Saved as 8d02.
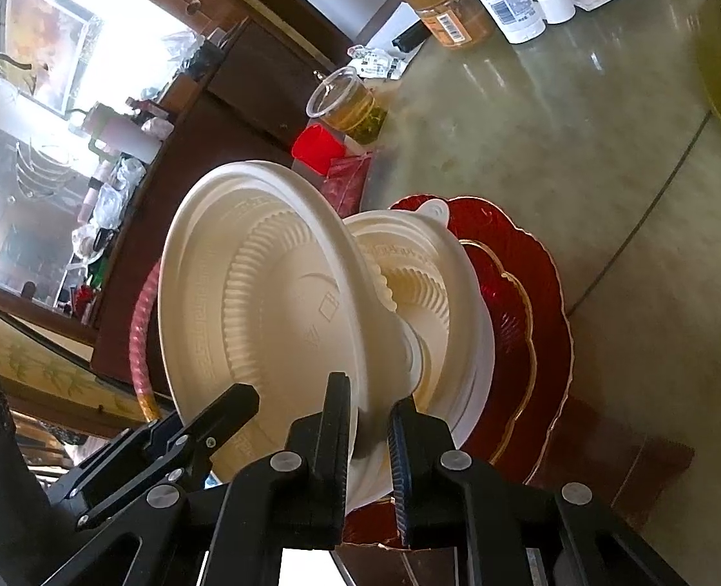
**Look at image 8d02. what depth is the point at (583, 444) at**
6.9 in

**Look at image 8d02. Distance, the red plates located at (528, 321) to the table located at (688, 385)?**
4.2 in

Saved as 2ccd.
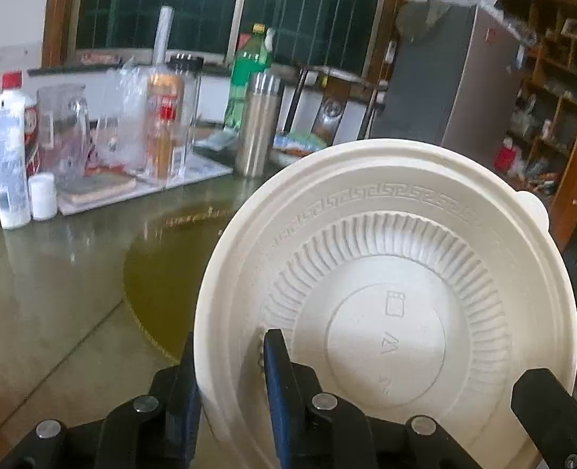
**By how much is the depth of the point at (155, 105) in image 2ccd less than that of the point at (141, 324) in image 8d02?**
18.3 in

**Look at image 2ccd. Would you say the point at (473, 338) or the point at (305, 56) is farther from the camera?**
the point at (305, 56)

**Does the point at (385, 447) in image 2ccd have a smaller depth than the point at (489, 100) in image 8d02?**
yes

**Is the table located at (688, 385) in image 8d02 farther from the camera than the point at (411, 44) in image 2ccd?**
no

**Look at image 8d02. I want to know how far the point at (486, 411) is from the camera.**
7.0 in

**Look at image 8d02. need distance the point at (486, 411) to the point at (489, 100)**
11.4 in

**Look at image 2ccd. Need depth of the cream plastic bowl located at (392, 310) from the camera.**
5.5 in

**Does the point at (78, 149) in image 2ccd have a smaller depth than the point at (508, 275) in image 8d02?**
no

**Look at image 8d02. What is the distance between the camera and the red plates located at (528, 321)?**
6.9 in

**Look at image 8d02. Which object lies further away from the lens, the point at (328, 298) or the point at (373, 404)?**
the point at (328, 298)

